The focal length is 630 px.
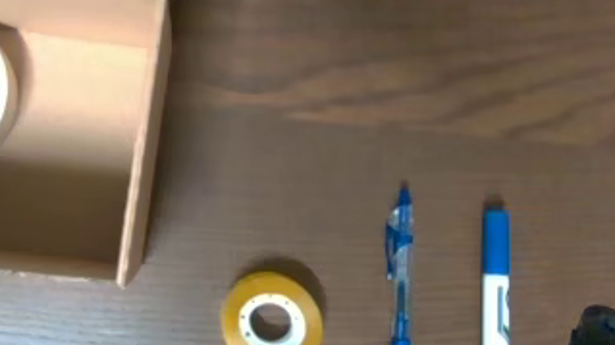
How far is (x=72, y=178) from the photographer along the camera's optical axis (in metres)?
0.354

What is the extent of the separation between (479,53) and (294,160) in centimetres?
14.0

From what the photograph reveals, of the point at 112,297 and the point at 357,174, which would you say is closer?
the point at 112,297

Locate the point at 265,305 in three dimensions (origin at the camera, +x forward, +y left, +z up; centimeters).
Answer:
(36.8, 2.5, -7.7)

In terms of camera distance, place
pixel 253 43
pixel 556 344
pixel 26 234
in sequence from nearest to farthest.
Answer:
pixel 26 234 < pixel 253 43 < pixel 556 344

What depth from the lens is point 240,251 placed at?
14.68 inches

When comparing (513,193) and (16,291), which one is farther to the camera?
(513,193)

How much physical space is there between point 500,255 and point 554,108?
10.4cm

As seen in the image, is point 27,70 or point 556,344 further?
point 556,344

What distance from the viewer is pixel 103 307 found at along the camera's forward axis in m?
0.357

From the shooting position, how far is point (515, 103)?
410 millimetres

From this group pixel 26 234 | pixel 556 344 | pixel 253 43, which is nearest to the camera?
pixel 26 234

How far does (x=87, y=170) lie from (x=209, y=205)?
0.242 ft

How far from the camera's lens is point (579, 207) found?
41.4cm

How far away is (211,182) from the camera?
372 mm

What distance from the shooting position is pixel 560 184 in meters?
0.413

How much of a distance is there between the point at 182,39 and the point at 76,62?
0.212ft

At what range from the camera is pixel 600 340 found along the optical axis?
9.2cm

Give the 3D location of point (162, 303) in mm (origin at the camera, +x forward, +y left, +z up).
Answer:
(363, 84, -76)

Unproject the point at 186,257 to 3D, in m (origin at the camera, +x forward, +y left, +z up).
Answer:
(0.367, 0.072, -0.049)

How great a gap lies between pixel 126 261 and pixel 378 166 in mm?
182

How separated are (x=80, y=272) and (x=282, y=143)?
152 millimetres

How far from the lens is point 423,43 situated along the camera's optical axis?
15.80 inches
